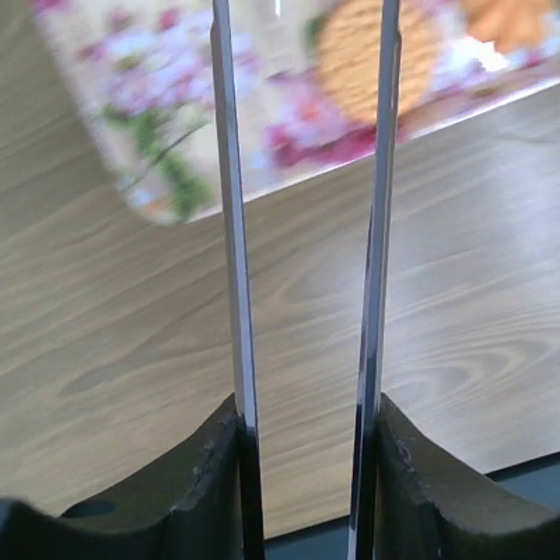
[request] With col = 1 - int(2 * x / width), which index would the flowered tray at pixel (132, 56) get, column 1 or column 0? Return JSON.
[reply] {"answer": "column 1"}
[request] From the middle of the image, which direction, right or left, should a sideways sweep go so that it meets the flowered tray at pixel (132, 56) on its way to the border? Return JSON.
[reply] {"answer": "left"}
